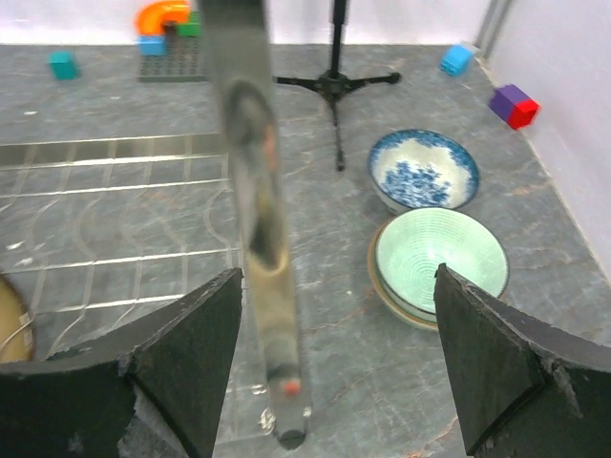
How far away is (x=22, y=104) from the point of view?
54.9 cm

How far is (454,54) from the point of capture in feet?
1.987

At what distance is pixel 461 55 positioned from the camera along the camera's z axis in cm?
60.4

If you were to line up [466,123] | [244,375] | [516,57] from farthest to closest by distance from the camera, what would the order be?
[516,57]
[466,123]
[244,375]

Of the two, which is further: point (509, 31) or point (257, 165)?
point (509, 31)

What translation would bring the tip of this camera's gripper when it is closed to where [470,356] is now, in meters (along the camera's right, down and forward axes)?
(0.031, 0.016, -0.045)

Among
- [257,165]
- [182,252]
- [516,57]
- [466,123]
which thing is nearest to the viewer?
[257,165]

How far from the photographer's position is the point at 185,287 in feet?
1.323

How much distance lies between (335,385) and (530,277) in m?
0.235

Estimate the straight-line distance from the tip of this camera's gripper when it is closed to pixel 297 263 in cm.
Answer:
27.3

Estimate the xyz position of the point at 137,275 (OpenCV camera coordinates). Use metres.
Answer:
(-0.159, 0.044, 0.411)

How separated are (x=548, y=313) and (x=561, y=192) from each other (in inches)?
7.19

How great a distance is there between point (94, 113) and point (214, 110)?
14.6 centimetres

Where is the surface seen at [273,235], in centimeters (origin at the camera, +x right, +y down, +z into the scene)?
(-1.3, 0.3, 17.5)

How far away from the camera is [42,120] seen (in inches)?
20.95

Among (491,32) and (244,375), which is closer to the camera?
(244,375)

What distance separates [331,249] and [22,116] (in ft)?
1.374

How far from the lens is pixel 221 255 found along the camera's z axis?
424 millimetres

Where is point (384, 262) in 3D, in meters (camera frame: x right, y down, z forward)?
(0.070, 0.030, 0.357)

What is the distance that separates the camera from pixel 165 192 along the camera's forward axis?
0.471m

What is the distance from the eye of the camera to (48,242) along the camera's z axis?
43.1cm

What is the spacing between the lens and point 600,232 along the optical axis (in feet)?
1.449

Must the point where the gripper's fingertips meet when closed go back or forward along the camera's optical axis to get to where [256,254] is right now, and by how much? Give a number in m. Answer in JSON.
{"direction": "forward", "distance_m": 0.031}

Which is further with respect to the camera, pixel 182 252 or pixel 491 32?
pixel 491 32

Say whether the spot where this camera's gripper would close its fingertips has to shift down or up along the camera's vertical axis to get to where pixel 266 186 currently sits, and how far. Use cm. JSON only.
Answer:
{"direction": "up", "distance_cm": 3.3}

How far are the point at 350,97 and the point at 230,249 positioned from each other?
0.950ft

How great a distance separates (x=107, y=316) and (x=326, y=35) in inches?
20.48
